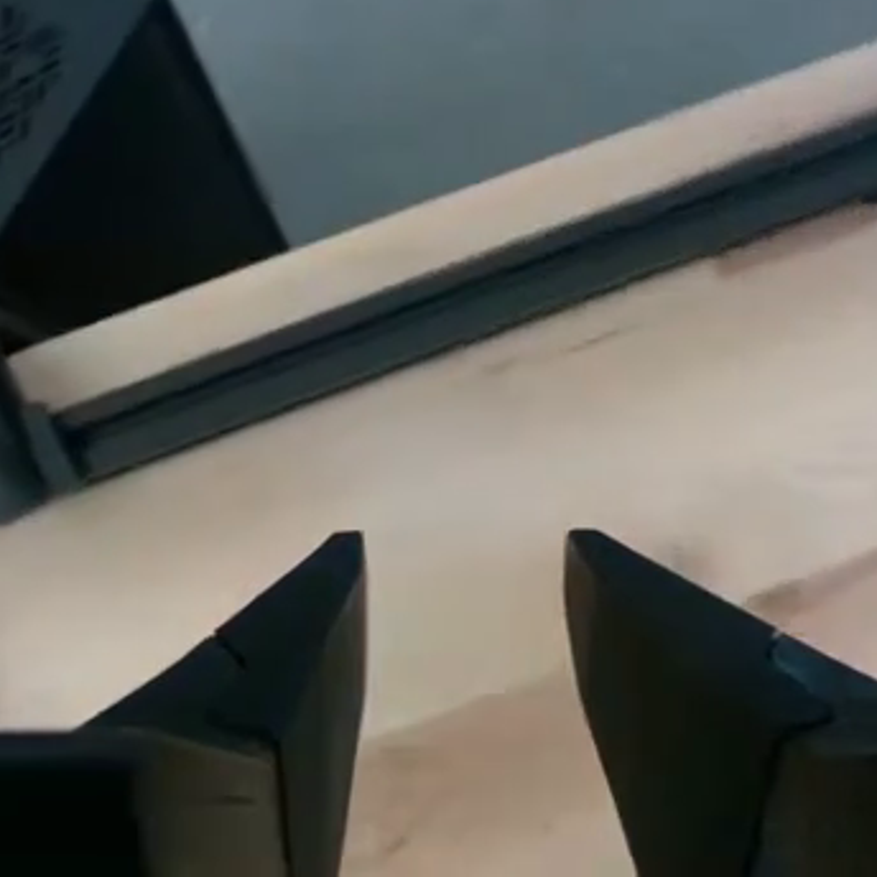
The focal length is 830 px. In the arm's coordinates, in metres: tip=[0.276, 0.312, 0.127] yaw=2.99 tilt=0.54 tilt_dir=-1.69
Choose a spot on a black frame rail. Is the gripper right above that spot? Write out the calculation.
Black frame rail: pixel (39, 455)
Spot straight below the gripper: (438, 578)
Offset right in the picture ~ -0.109 m
Offset up in the picture ~ 0.033 m
Picture right, in the arm's axes = (cos(yaw), sin(yaw)) = (cos(2.99), sin(2.99)) = (-0.989, 0.151)
Picture up, in the arm's axes = (-sin(yaw), cos(yaw)) = (-0.151, -0.989)
Move = offset right * picture right + offset up * picture up = -0.109 * (-0.989, 0.151) + 0.033 * (-0.151, -0.989) = (0.103, -0.049) m
Target = tip + move = (0.276, 0.312) + (0.103, -0.049) = (0.379, 0.263) m
Length of the move = sqrt(0.103**2 + (-0.049)**2) = 0.114 m
Lined up (within 0.02 m)? 0.114 >= 0.02, so no
